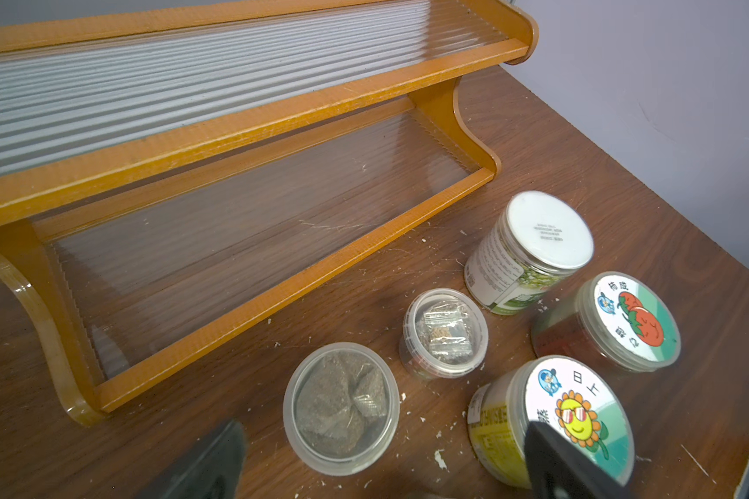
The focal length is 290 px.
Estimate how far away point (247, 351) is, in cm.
26.4
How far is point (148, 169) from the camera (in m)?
0.153
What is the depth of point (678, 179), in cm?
51.5
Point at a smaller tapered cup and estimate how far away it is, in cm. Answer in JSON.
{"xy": [442, 334], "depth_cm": 24.1}
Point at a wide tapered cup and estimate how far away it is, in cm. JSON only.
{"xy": [342, 406], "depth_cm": 20.1}
